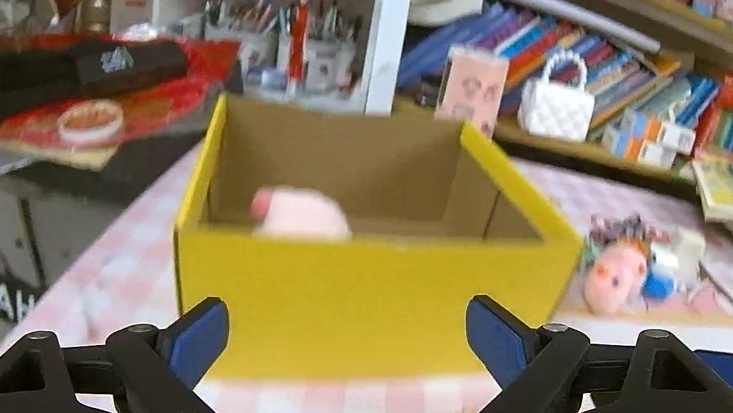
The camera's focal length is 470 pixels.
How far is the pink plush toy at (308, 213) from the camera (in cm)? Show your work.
Real size ≈ 6.9 cm
Opposite edges: (250, 211), (345, 215)
Size in the image = √((345 - 250)² + (215 - 211)²) = 95 px
Depth = focal length × real size / size in the image = 470 × 6.9 / 95 = 34.1 cm
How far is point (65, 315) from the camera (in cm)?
28.6
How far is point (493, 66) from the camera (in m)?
0.553
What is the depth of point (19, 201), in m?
0.929
